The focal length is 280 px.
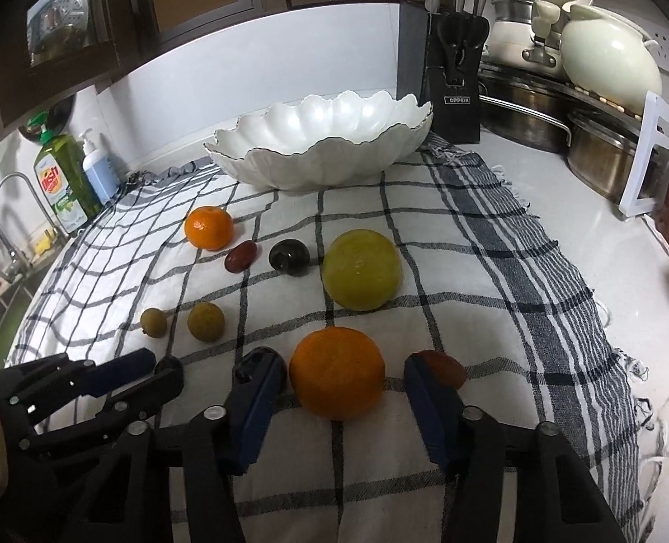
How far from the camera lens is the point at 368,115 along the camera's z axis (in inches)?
15.10

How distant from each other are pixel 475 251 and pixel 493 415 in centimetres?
12.4

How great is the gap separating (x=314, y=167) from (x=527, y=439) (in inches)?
9.47

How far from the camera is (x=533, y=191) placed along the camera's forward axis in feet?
0.81

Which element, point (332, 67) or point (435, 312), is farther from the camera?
point (332, 67)

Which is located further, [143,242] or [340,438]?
[143,242]

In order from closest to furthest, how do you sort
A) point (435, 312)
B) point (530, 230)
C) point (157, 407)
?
point (157, 407) < point (435, 312) < point (530, 230)

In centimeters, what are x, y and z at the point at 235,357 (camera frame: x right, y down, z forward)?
(-6.2, 5.3, 16.0)

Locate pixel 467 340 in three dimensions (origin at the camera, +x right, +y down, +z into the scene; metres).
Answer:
(0.076, 0.039, 0.143)

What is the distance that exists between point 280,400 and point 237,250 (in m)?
0.13

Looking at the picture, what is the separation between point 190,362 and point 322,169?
0.19 metres

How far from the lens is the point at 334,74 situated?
16.59 inches

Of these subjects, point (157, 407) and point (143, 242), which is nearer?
point (157, 407)

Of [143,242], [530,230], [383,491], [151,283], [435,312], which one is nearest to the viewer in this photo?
[383,491]

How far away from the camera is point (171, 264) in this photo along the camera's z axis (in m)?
0.24

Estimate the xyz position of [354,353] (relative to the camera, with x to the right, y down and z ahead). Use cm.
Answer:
(0.8, 3.5, 11.5)

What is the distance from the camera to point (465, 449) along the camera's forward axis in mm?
59

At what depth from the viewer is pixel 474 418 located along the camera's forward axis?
0.221 feet

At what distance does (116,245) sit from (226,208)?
7.43 inches

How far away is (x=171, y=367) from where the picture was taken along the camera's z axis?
0.15 m

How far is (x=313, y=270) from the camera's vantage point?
0.667 ft

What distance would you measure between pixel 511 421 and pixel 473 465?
0.265 feet

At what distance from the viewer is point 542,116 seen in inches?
10.84
